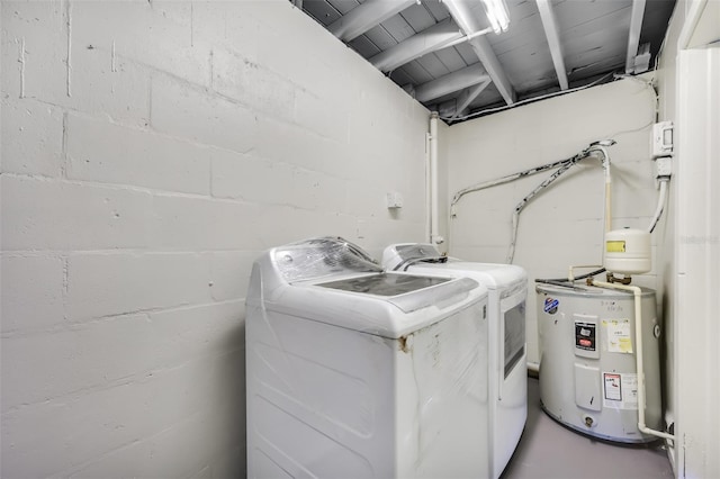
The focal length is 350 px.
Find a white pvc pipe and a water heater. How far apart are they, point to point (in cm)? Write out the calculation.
White pvc pipe: at (638, 355), depth ≈ 162.1 cm
Water heater: at (596, 361), depth ≈ 171.2 cm
Offset across the image ≈ 14.2 cm
Depth offset = 171.2 - 162.1 = 9.1 cm
Distance = √(offset across the image² + depth offset²) = √(14.2² + 9.1²) = 16.9 cm
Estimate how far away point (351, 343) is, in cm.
97.7
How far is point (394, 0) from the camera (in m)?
1.610
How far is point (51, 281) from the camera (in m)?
1.011
